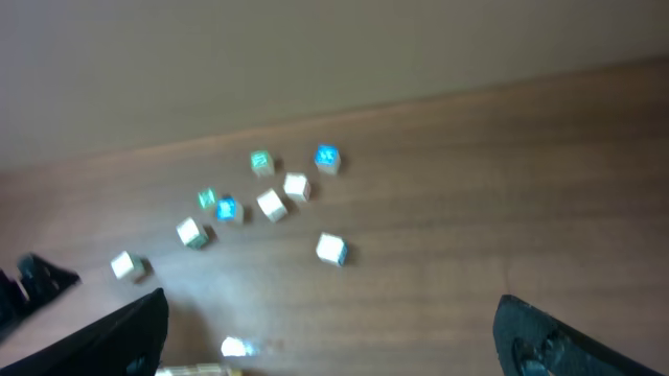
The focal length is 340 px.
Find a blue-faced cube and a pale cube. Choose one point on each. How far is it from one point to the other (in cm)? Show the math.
Blue-faced cube: at (328, 161), depth ≈ 53.9 cm
Pale cube: at (273, 208), depth ≈ 52.0 cm
Difference across the image ≈ 11.2 cm
Depth difference = 53.9 - 52.0 = 1.9 cm
Straight-line distance = √(difference across the image² + depth difference²) = √(11.2² + 1.9²) = 11.4 cm
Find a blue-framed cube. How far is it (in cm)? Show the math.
Location: (228, 208)
Opposite edges: (216, 208), (243, 211)
Apparent span = √((243 - 216)² + (211 - 208)²) = 27 px
Actual span ≈ 4.2 cm
Depth = focal length · actual span / apparent span = 340 · 4.2 / 27 = 52.9 cm
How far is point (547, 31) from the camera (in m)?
0.488
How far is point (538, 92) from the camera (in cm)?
55.1
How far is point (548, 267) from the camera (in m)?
0.423
